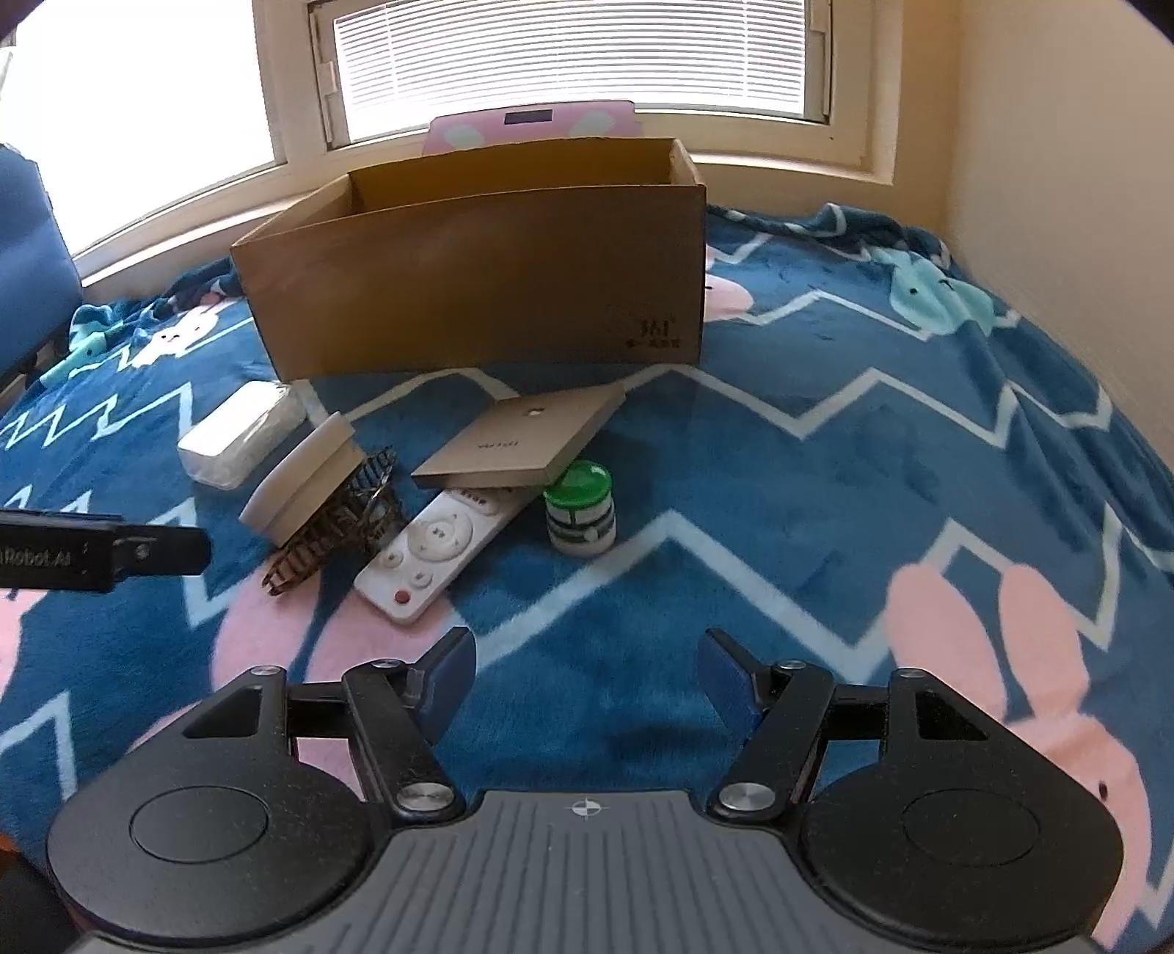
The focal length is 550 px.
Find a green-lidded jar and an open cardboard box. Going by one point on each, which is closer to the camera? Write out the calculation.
Green-lidded jar: pixel (579, 514), depth: about 23.6 cm
Open cardboard box: pixel (478, 271), depth: about 32.7 cm
Depths: 23.6 < 32.7
Answer: green-lidded jar
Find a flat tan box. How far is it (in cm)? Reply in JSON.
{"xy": [525, 439], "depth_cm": 27.0}
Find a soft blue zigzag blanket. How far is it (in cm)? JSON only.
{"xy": [843, 478], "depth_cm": 27.6}
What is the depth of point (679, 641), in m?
0.213
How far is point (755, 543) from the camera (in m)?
0.248
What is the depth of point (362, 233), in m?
0.306
